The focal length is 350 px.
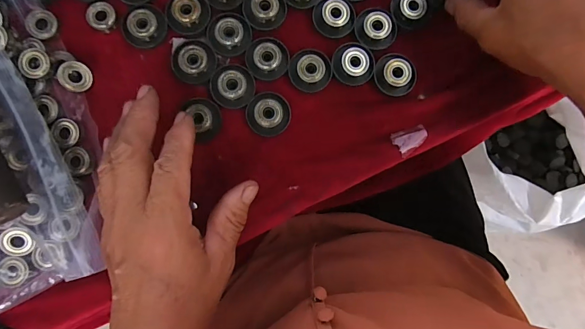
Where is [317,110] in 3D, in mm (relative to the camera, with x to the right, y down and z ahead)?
(20, -42, 270)

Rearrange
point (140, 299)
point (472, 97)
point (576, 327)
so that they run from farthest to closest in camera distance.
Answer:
point (576, 327) > point (472, 97) > point (140, 299)

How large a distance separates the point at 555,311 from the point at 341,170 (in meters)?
1.067

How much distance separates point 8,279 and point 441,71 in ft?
1.154

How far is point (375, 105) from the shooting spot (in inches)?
10.60

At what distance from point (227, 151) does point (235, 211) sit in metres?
0.059

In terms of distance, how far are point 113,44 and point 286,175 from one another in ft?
0.543

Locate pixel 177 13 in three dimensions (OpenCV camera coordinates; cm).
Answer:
(-8.5, -11.2, 25.8)

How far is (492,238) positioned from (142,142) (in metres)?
1.127

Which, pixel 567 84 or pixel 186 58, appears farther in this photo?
pixel 186 58

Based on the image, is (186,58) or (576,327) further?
(576,327)

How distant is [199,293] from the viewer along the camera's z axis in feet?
0.651

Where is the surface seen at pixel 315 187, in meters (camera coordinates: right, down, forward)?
(0.017, 0.017, 0.268)

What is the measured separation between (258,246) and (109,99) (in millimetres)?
214

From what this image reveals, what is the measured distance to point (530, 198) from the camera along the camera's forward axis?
0.569 m

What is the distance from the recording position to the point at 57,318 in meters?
0.251

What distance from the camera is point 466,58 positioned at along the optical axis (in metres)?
0.282

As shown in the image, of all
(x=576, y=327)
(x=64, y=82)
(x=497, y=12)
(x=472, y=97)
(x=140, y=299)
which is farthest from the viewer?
(x=576, y=327)

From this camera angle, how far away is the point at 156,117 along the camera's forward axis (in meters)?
0.219

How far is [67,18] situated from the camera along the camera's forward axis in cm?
26.1

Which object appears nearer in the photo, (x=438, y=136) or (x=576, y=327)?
(x=438, y=136)

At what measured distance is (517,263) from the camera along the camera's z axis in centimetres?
104.5

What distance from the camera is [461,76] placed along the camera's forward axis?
0.282 meters
